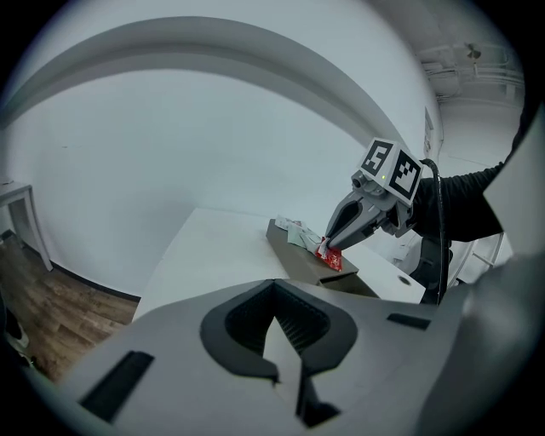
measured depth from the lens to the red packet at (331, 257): 0.213 m
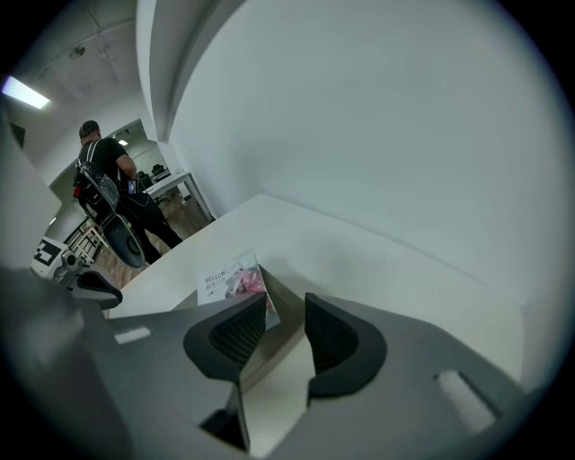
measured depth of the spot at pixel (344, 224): 0.287 m
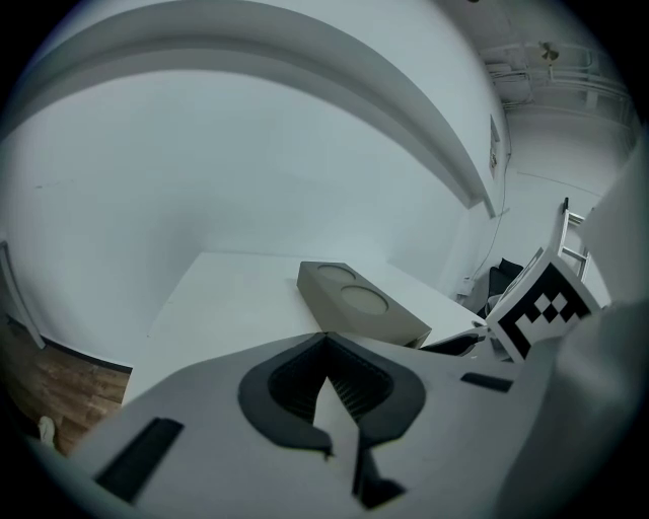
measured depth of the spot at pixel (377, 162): 0.540 m
